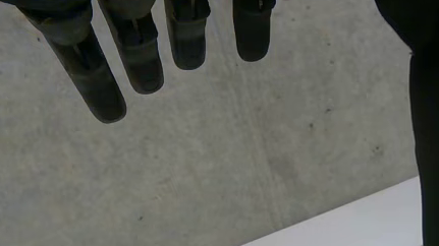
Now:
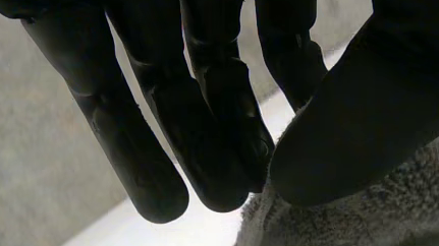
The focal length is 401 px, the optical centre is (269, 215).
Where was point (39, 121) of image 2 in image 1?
[22, 194]
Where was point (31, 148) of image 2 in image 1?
[2, 222]
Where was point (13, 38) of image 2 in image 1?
[26, 102]
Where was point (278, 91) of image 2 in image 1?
[298, 222]
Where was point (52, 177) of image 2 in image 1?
out of view
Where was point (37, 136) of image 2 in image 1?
[14, 210]
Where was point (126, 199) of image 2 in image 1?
out of view
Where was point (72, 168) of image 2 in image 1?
out of view
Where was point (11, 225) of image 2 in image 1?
out of view
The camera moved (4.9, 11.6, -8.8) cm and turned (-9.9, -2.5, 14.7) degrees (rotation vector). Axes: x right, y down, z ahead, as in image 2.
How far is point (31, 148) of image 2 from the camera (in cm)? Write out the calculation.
Match in image 1: (2, 222)
Lens distortion: small
With the camera's turn undone = (2, 222) rotated by (9.9, 2.5, -14.7) degrees = (28, 218)
Disparity in y = 218 - 148 = 70 px
Pixels from centre = 218 - 215 = 3 px
Depth = (focal length * move down - pixels from centre * move ahead) / disparity = (401 * 11.6 - 3 * (-8.8)) / 70 = (4651.6 - (-26.4)) / 70 = 4678 / 70 = 66.8 cm
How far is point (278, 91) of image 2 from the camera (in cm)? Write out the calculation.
Match in image 1: (298, 222)
Lens distortion: small
With the camera's turn undone = (298, 222) rotated by (9.9, 2.5, -14.7) degrees = (308, 143)
Disparity in y = 143 - 91 = 52 px
Pixels from centre = 143 - 215 = -72 px
Depth = (focal length * move down - pixels from centre * move ahead) / disparity = (401 * 11.6 - (-72) * (-8.8)) / 52 = (4651.6 - 633.6) / 52 = 4018 / 52 = 77.3 cm
